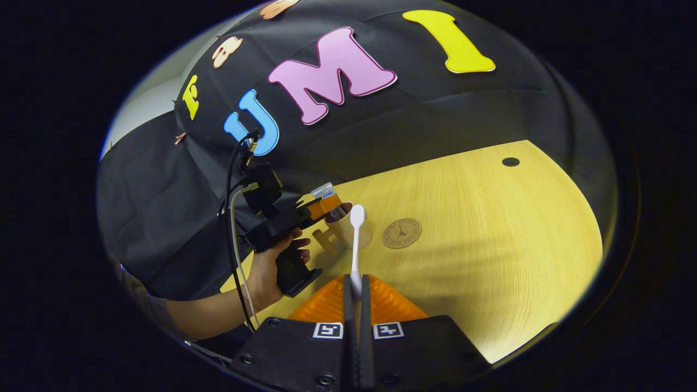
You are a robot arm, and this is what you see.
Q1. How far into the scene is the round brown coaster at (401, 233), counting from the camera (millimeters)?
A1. 347 mm

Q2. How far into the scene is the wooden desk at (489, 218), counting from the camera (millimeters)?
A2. 245 mm

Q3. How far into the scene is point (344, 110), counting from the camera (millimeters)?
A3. 494 mm

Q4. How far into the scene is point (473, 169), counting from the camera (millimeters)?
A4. 383 mm

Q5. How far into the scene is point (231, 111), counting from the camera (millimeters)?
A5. 564 mm

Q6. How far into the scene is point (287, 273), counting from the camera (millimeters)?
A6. 232 mm

